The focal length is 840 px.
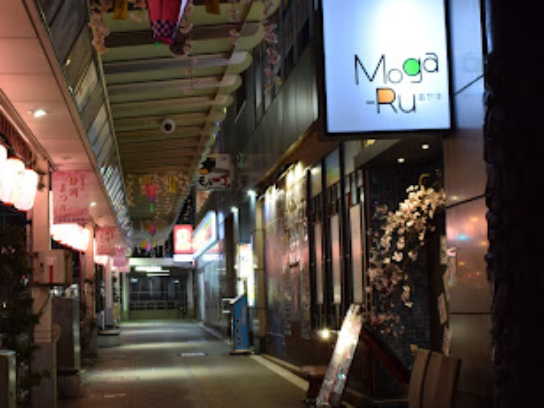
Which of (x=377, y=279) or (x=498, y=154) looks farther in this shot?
(x=377, y=279)

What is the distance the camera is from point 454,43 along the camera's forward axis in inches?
321

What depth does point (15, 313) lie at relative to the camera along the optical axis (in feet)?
35.6

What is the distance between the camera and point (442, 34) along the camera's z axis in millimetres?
8280

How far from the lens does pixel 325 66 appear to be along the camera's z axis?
819cm

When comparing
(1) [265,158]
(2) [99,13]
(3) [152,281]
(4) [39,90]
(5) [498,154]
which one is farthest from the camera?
(3) [152,281]

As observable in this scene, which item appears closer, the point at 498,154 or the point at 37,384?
the point at 498,154

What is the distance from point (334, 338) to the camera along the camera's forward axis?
44.9 feet

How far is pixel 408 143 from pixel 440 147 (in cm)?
73

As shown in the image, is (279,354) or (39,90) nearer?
(39,90)

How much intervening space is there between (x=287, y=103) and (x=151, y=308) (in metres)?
46.4

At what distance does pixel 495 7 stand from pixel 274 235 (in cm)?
1467

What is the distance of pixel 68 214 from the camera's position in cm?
1558

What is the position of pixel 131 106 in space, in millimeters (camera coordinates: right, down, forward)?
(-3486, -2410, 20734)

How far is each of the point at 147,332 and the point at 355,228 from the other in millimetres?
27495

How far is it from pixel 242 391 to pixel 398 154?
6.31m

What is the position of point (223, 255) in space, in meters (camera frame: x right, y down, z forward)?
(-1.94, 2.05, 33.42)

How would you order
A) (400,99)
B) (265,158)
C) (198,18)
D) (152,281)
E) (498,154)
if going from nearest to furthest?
1. (498,154)
2. (400,99)
3. (198,18)
4. (265,158)
5. (152,281)

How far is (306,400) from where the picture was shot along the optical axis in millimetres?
11884

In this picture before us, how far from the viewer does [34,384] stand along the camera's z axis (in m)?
11.0

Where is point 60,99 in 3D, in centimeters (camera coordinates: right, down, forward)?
(-270, -134, 1061)

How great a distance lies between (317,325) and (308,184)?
2.83m

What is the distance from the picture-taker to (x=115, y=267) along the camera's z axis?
1649 inches
